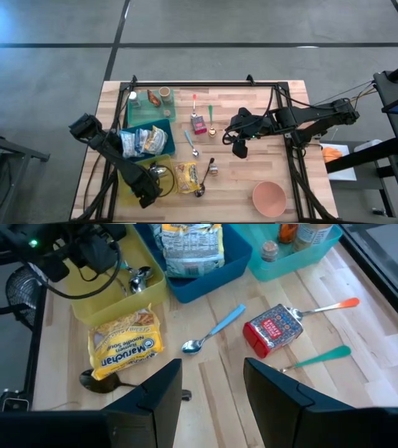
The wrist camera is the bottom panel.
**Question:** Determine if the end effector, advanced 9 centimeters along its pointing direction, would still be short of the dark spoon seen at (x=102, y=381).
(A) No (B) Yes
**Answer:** B

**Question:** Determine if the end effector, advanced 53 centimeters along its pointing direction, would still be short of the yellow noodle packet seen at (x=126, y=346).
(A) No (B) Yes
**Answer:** A

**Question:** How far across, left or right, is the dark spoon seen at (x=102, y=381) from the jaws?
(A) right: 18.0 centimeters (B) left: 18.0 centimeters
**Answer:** B

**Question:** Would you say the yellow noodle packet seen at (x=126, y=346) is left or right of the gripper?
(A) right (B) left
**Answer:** B

